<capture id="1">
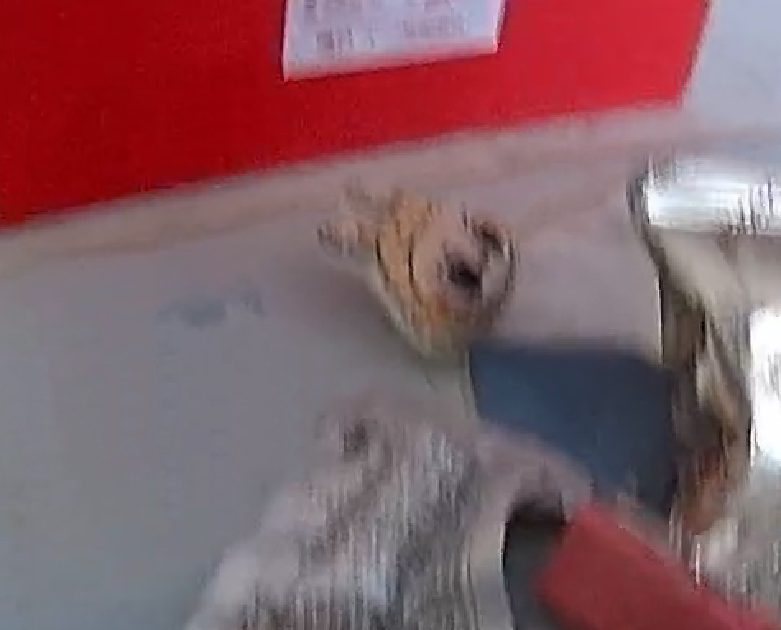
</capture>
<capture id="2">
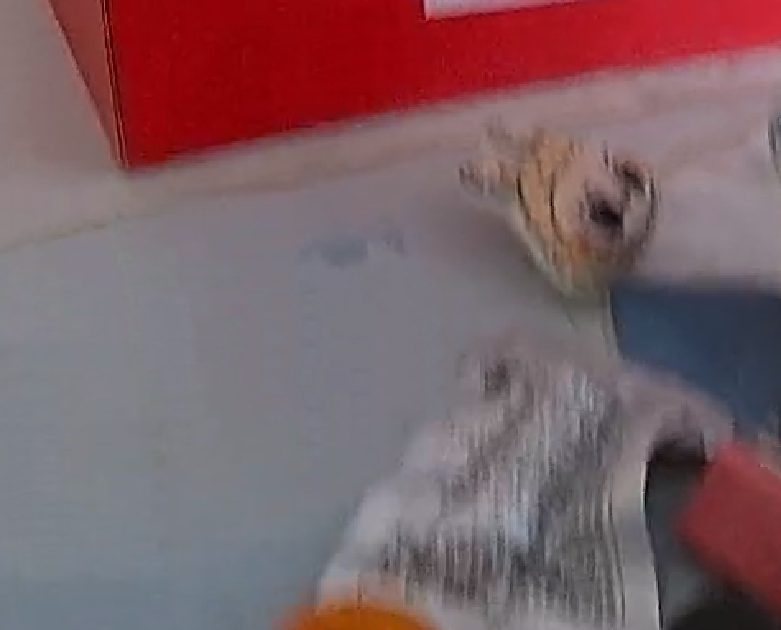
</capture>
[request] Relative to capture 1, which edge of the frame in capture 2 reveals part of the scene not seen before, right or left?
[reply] left
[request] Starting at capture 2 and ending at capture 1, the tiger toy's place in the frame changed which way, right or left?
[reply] left
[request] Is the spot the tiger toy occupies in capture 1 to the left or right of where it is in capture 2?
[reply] left
